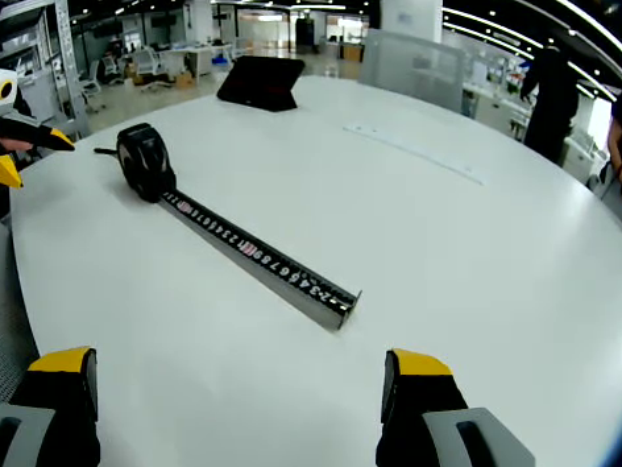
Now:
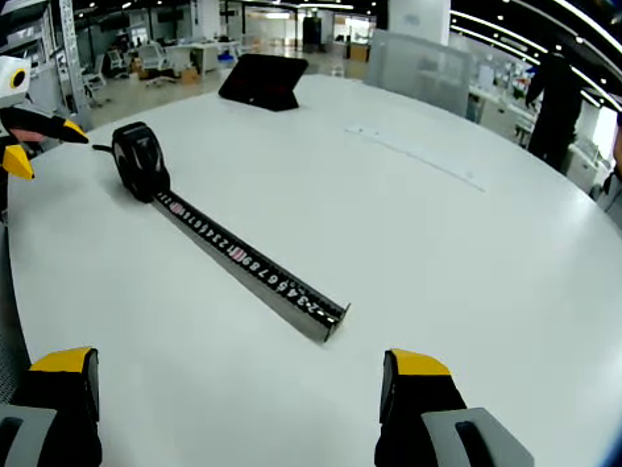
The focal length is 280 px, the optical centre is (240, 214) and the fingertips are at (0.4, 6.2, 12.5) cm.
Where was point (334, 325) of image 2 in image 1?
[346, 312]
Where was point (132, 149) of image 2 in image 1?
[138, 150]
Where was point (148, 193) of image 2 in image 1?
[154, 193]
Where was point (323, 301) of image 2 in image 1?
[334, 290]
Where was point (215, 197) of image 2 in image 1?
[221, 193]
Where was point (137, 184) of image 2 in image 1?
[143, 184]
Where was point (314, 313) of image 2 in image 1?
[327, 301]
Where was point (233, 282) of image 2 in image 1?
[245, 276]
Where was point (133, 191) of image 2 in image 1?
[139, 192]
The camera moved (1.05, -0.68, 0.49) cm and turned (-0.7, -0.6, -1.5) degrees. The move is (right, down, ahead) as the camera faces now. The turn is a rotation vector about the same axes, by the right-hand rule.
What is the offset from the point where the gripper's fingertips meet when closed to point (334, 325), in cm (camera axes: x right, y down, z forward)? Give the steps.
Same point in image 1: (346, 312)
Lens distortion: noticeable, but triangulation still works here
Corrected for the turn = (346, 312) rotated by (0.7, 0.6, 1.5) degrees = (346, 311)
Parallax in y = 311 - 325 = -14 px
Pixels from centre = 311 - 214 = 97 px
Depth = (focal length × move down - pixels from centre × move ahead) / parallax = (280 × (-0.68) - 97 × 0.49) / (-14) = (-190.4 - 47.53) / (-14) = -237.93 / (-14) = 17.0 cm
Right of the camera ≈ 6.2 cm
Down from the camera ≈ 7.4 cm
From the fingertips = (right, down, depth) - fingertips = (6.2, 7.4, 17.0) - (0.4, 6.2, 12.5) = (5.8, 1.2, 4.5) cm
Between the fingers? no
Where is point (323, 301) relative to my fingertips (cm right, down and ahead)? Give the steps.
Same point in image 1: (334, 290)
Lens distortion: too large to triangulate
Estimated depth ≈ 18.7 cm
Right of the camera ≈ 5.9 cm
Down from the camera ≈ 6.2 cm
From the fingertips = (right, down, depth) - fingertips = (5.9, 6.2, 18.7) - (0.4, 6.2, 12.5) = (5.5, 0.0, 6.2) cm
Between the fingers? no
